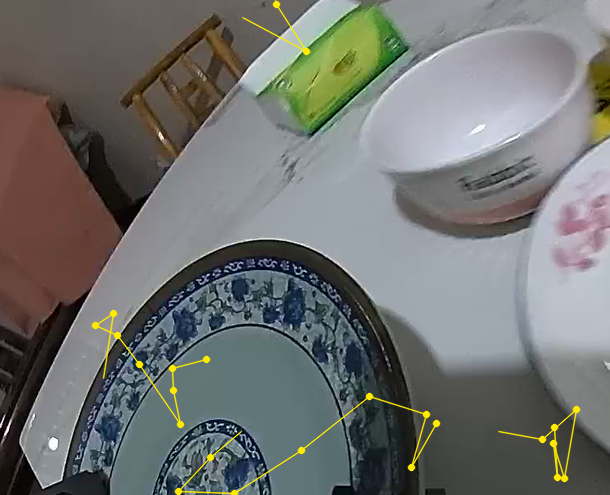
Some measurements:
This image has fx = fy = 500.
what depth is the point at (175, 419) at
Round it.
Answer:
8 inches
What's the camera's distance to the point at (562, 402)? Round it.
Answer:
5 inches
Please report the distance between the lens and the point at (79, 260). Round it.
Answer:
85 inches
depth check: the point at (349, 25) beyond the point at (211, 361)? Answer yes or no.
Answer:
Yes
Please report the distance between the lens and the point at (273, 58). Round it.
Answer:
18 inches
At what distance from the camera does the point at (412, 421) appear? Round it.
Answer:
4 inches
